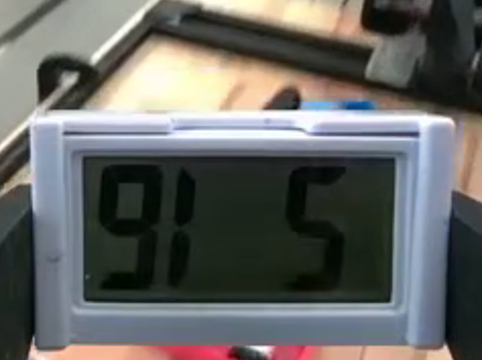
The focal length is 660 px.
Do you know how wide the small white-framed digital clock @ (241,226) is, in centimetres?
Approximately 3.2 centimetres
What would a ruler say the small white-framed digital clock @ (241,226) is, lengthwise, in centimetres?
Approximately 5.8 centimetres
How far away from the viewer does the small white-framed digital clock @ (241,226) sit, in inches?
Approximately 3.6 inches
